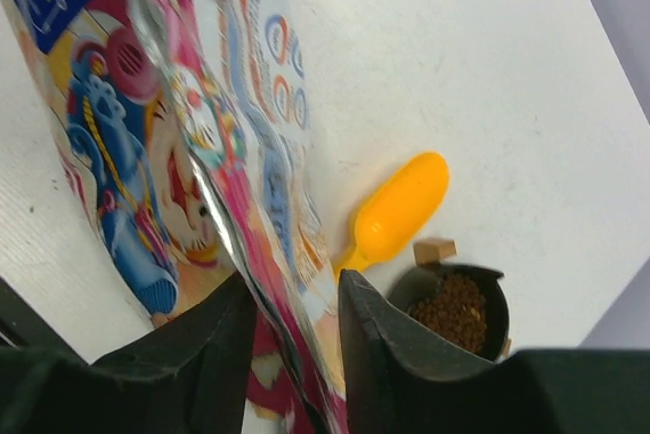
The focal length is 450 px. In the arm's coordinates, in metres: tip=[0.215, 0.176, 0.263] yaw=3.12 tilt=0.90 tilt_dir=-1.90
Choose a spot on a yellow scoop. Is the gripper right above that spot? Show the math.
Yellow scoop: at (393, 215)
Where the gripper would land: (196, 233)
Gap right in the image ≈ 0.178 m
Gap up in the image ≈ 0.016 m
Image right, in the arm's axes = (cos(yaw), sin(yaw)) = (cos(3.12), sin(3.12)) = (-1.000, 0.022)
Image up, in the arm's axes = (-sin(yaw), cos(yaw)) = (-0.022, -1.000)
Move = gap right × image right + gap up × image up = 0.178 × (-1.000, 0.022) + 0.016 × (-0.022, -1.000) = (-0.178, -0.012) m
Goal = tip + move = (0.215, 0.176) + (-0.178, -0.012) = (0.037, 0.164) m
Length of the move = √((-0.178)² + (-0.012)²) = 0.178 m
Lined up (within 0.02 m)? 0.178 ≥ 0.02, so no
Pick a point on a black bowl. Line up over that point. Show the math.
Black bowl: at (421, 281)
Where the gripper would land: (196, 233)
Gap right in the image ≈ 0.209 m
Gap up in the image ≈ -0.048 m
Image right, in the arm's axes = (cos(yaw), sin(yaw)) = (cos(3.12), sin(3.12)) = (-1.000, 0.022)
Image up, in the arm's axes = (-sin(yaw), cos(yaw)) = (-0.022, -1.000)
Move = gap right × image right + gap up × image up = 0.209 × (-1.000, 0.022) + (-0.048) × (-0.022, -1.000) = (-0.208, 0.053) m
Goal = tip + move = (0.215, 0.176) + (-0.208, 0.053) = (0.007, 0.229) m
Length of the move = √((-0.208)² + 0.053²) = 0.215 m
Lined up already (within 0.02 m)? 0.215 ≥ 0.02, so no
